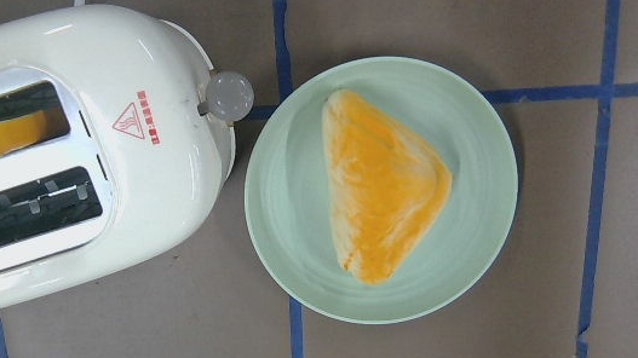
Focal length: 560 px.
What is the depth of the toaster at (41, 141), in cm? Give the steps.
True size ≈ 12.5 cm
Opposite edges: (7, 23), (83, 281)
Size in the image = √((83 - 7)² + (281 - 23)²) = 269 px
Distance = focal length × true size / size in the image = 560 × 12.5 / 269 = 26.0 cm
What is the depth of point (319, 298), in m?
0.43
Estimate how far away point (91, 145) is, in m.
0.27
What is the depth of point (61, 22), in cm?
25.2
